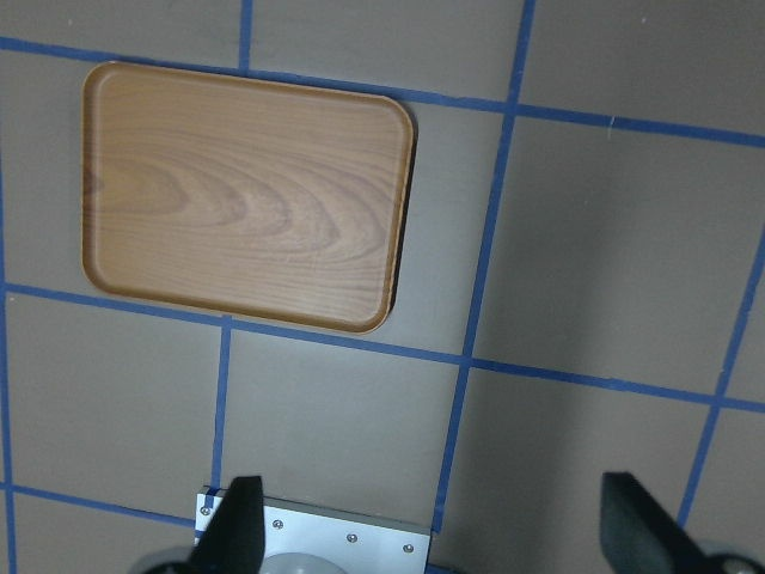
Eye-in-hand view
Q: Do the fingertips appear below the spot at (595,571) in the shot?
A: No.
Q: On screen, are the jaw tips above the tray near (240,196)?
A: No.
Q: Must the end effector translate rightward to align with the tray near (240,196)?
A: no
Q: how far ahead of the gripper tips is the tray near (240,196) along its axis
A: Looks like 374 mm.
